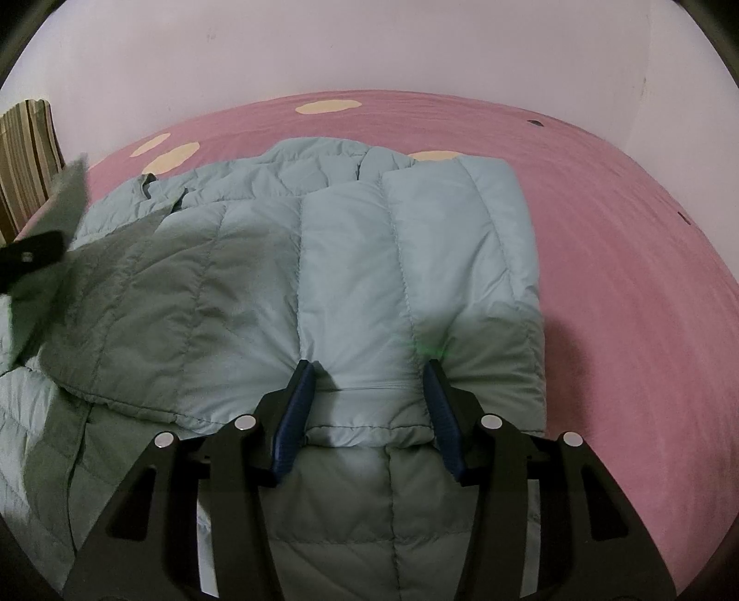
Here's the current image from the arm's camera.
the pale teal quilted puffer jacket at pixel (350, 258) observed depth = 12.8 cm.
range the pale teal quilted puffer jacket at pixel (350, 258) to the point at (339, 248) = 0.9 cm.
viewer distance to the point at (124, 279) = 11.3 cm.
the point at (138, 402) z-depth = 8.2 cm.
